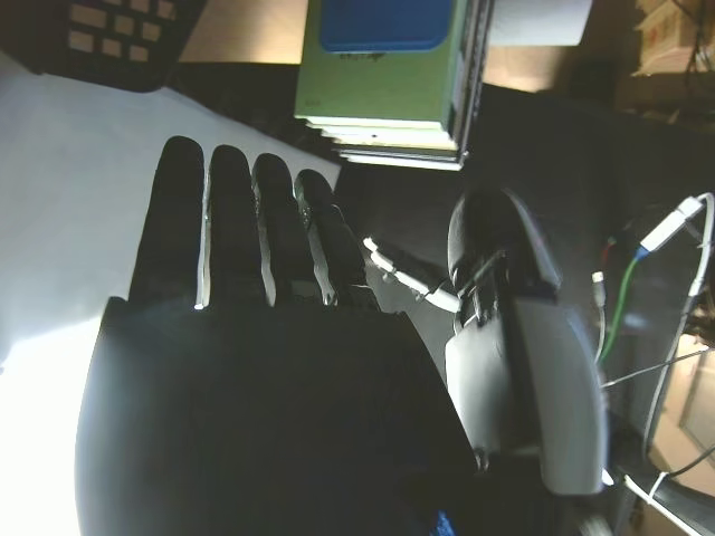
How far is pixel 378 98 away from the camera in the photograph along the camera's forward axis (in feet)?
1.259

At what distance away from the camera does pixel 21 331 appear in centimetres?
30.1

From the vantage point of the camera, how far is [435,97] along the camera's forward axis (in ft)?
1.185

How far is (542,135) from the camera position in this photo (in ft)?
3.084

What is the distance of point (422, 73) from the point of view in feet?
1.210

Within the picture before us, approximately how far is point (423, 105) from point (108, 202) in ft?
1.078

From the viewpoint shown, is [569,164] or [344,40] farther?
[569,164]

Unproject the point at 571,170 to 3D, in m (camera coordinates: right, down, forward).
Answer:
(0.518, -0.317, 0.940)

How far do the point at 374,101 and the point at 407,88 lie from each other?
0.035 metres

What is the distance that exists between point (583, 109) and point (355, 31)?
801mm

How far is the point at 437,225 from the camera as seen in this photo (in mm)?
958

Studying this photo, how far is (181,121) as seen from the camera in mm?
442

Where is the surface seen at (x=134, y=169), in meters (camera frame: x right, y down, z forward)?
(-0.250, -0.134, 0.391)

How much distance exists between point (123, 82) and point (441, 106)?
0.926 feet

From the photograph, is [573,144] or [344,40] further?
[573,144]

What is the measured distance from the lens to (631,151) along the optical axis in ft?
3.066

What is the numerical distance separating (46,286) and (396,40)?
1.332ft

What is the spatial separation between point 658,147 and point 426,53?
900mm

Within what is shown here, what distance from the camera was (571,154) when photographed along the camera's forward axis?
0.938 meters

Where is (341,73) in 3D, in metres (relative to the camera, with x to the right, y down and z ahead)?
(-0.030, -0.241, 0.402)
